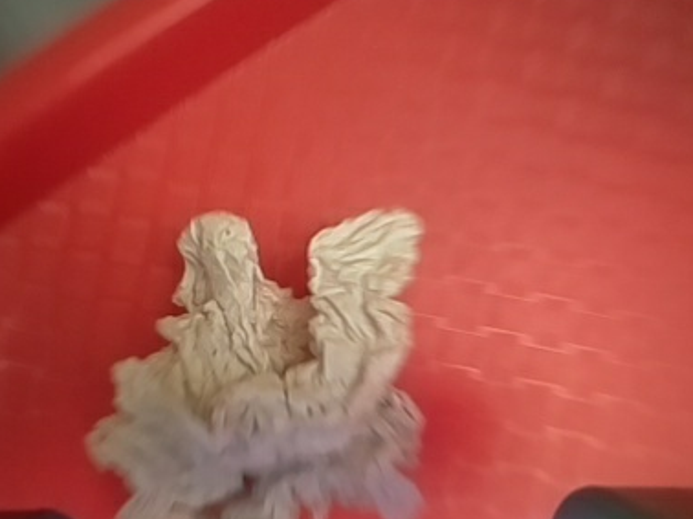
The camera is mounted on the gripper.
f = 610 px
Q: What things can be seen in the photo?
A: A crumpled pale paper-like object, a red textured surface with a raised edge, and dark tips at the bottom edge
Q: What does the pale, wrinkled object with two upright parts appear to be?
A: Crumpled paper or tissue
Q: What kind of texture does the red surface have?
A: A faint raised, woven-like pattern
Q: Which is at less depth: the point at (290, 103) or the point at (252, 404)?
A: point at (252, 404)
Q: Verify: the white paper near (266, 408) has smaller depth from the camera than the point at (521, 373). True or false?
A: true
